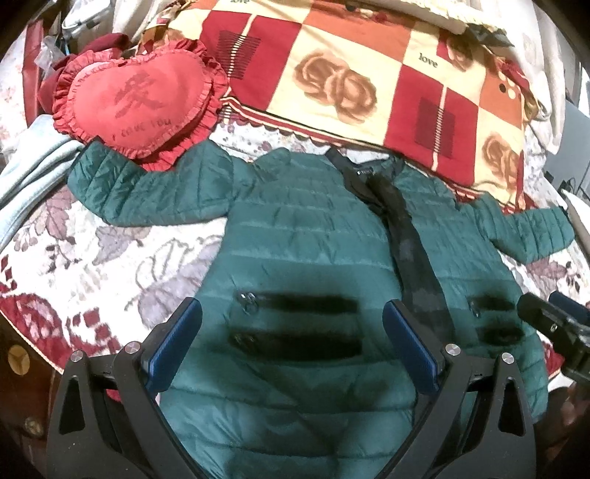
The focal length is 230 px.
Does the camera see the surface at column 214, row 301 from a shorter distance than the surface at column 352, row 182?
yes
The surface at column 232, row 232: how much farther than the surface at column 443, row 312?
0.067 metres.
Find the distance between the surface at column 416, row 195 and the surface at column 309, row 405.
roughly 0.418 metres
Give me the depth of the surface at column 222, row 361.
It's about 0.163 metres away.
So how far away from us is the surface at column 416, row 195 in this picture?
That's 0.405 metres.
